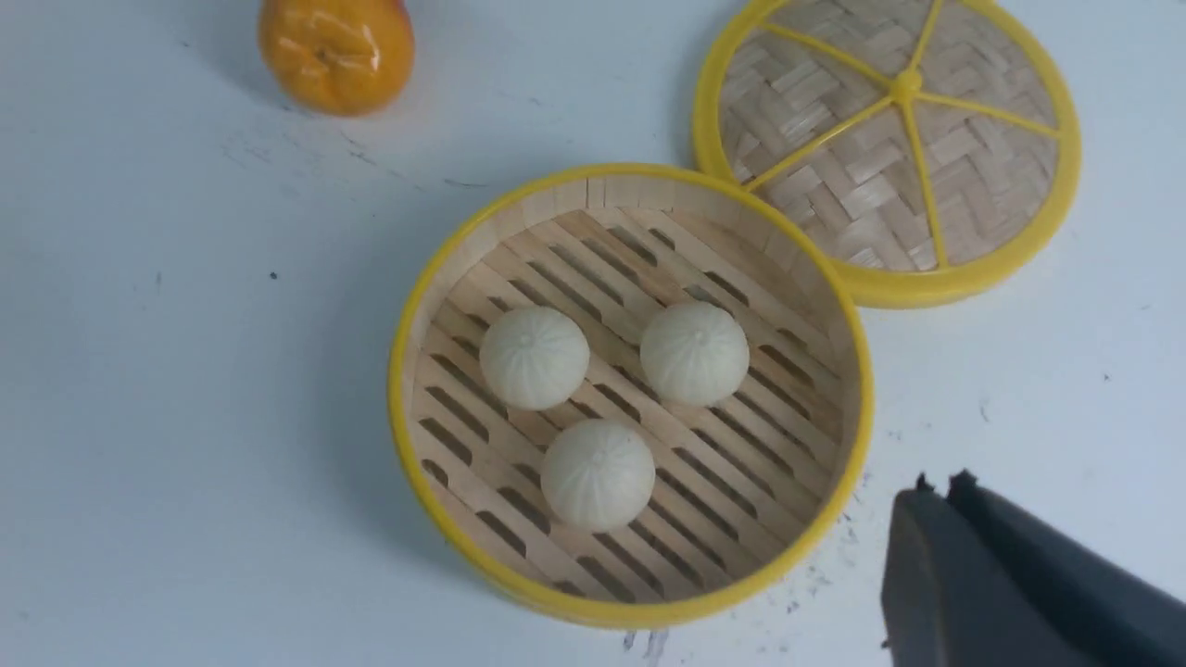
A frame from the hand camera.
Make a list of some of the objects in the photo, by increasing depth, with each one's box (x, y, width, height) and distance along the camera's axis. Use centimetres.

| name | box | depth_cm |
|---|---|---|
| round bamboo steamer basket | [389, 164, 484, 464] | 40.1 |
| orange fruit | [258, 0, 156, 116] | 44.7 |
| woven bamboo steamer lid | [693, 0, 387, 308] | 45.7 |

